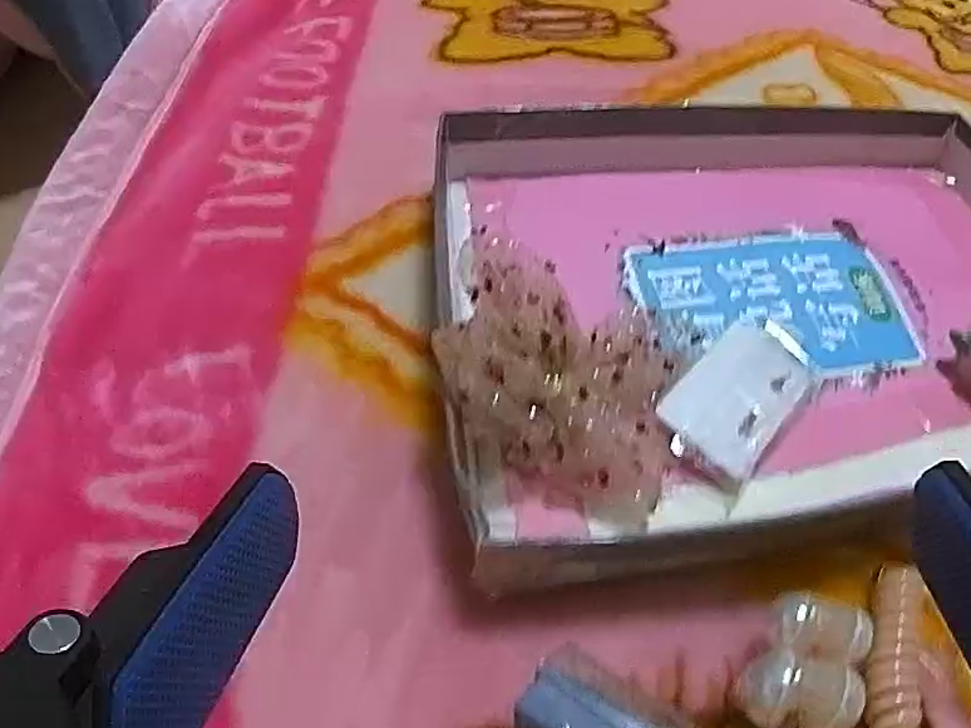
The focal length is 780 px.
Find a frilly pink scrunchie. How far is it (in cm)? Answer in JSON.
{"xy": [532, 345], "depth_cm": 27.2}
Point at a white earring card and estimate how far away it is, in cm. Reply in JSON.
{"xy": [733, 402], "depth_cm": 28.0}
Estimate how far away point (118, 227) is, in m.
0.336
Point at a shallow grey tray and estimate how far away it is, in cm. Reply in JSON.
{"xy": [701, 122], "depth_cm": 39.7}
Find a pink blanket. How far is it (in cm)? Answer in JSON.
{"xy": [187, 345], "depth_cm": 29.2}
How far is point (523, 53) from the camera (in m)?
0.484
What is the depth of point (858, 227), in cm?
38.7
